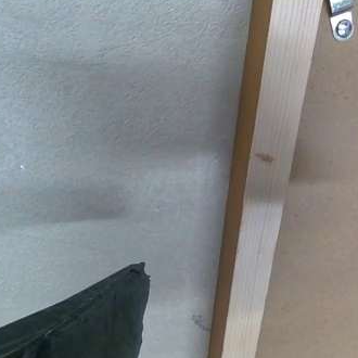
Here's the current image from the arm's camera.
### Which of the two, the point at (x=317, y=184) or the metal clip at pixel (x=339, y=0), is further from the camera?
Options: the metal clip at pixel (x=339, y=0) | the point at (x=317, y=184)
the point at (x=317, y=184)

### What's the z-distance of the point at (x=206, y=345) from the camera?
Options: 130mm | 211mm
211mm

### I need the actual distance from the metal clip at pixel (x=339, y=0) to the point at (x=40, y=76), not the on-screen one.
Options: 163mm | 54mm | 94mm
94mm

### What's the distance to the point at (x=283, y=282) from the camera position?
Options: 199mm | 91mm | 942mm | 433mm
199mm

### Which sits closer to the camera, the point at (x=339, y=26) or the point at (x=41, y=317), in this frame?
Options: the point at (x=339, y=26) | the point at (x=41, y=317)
the point at (x=41, y=317)

